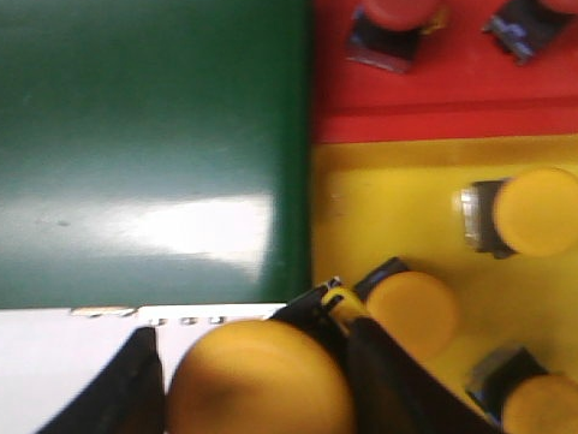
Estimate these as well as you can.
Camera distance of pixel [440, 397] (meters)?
Approximately 0.086 m.
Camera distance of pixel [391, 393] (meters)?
Approximately 0.088 m.
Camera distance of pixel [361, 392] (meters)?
Approximately 0.104 m.
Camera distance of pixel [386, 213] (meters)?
Approximately 0.326 m.
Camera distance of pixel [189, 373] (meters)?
Approximately 0.109 m.
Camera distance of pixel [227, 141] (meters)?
Approximately 0.266 m.
